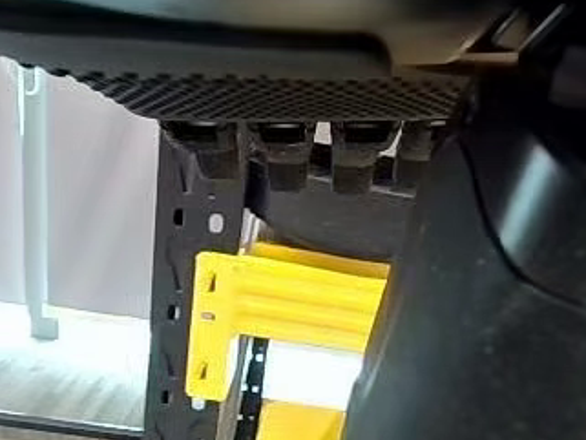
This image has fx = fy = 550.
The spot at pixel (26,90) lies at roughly 1157 mm from the camera.
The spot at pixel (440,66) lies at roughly 64 mm from the camera.
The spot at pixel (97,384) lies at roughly 1168 mm from the camera.
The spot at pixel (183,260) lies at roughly 364 mm from the camera.
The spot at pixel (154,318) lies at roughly 382 mm from the camera.
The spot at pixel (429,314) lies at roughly 68 mm from the camera.
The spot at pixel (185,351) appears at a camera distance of 384 mm.
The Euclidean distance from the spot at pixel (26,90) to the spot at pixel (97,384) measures 623 mm.
